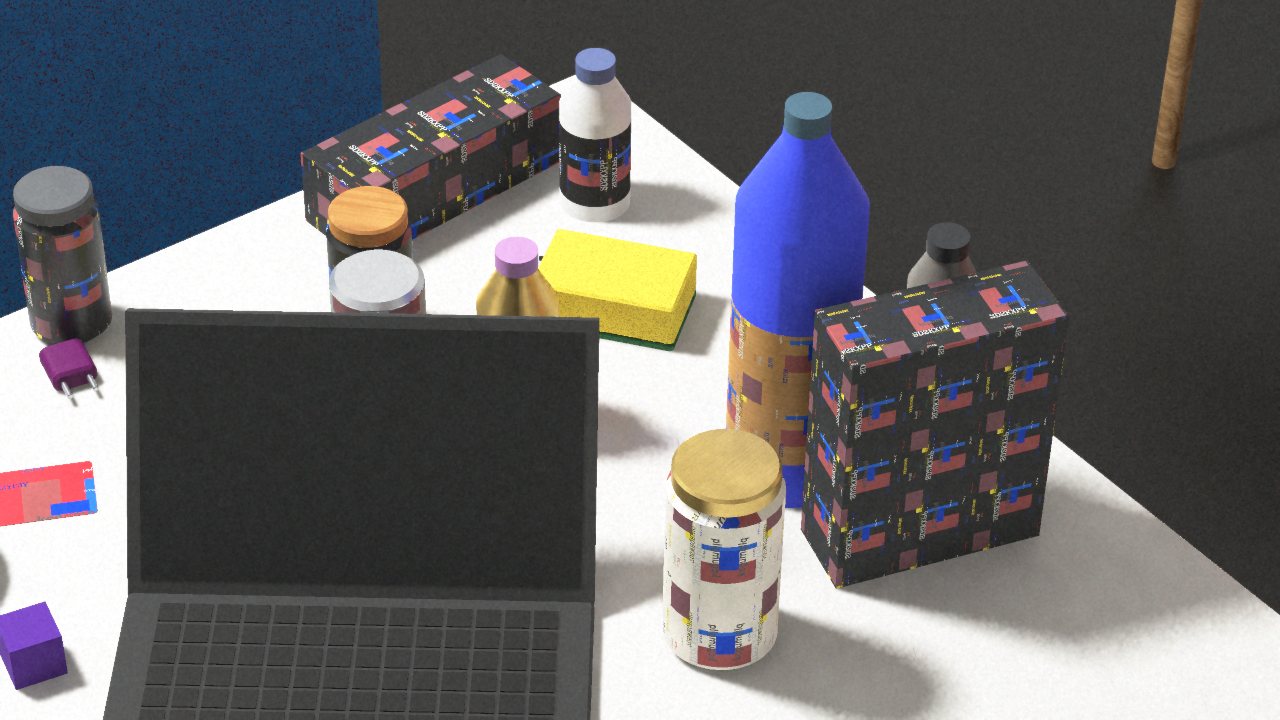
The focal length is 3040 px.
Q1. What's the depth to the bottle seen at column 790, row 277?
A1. About 1.97 m from the camera.

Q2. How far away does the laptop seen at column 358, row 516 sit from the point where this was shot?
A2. Roughly 2.01 m from the viewpoint.

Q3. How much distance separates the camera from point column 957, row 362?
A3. 1.95 m, roughly.

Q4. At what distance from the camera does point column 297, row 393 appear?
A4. 2.00 m from the camera.

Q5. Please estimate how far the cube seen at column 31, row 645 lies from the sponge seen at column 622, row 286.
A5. I get 0.52 m.

